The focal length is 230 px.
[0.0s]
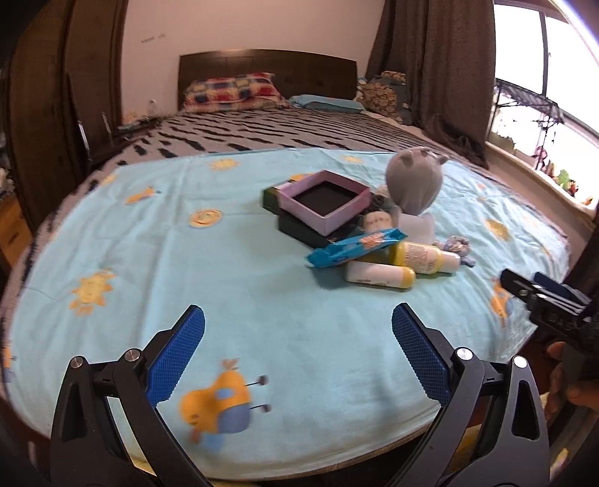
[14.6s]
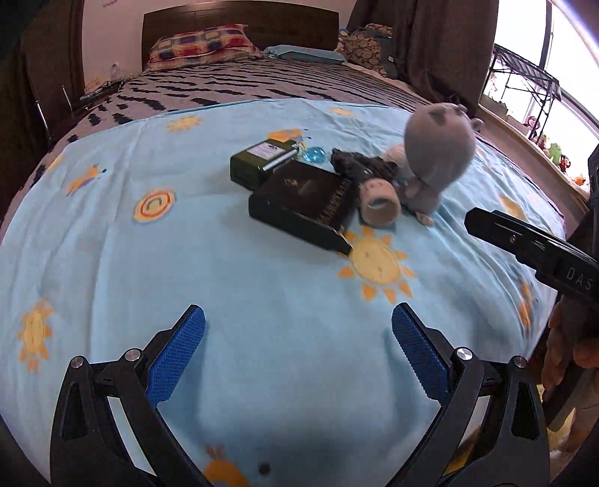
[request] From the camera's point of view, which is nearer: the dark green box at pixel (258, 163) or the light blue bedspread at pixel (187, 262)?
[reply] light blue bedspread
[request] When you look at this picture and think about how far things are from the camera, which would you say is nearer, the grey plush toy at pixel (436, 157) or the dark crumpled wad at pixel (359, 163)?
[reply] grey plush toy
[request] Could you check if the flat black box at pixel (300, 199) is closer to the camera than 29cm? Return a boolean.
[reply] True
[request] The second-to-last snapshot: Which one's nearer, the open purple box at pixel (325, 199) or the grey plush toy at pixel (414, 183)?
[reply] grey plush toy
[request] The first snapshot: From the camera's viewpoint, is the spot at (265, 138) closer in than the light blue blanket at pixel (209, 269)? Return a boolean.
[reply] False
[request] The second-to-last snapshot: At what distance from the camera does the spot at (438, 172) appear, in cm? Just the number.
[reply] 22.3
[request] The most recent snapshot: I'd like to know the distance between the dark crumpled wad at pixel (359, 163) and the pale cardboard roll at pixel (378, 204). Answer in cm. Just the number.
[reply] 5.3
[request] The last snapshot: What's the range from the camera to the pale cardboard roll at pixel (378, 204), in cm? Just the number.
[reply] 17.2
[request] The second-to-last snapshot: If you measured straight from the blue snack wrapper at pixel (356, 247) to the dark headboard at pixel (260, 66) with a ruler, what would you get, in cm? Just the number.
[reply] 182.8
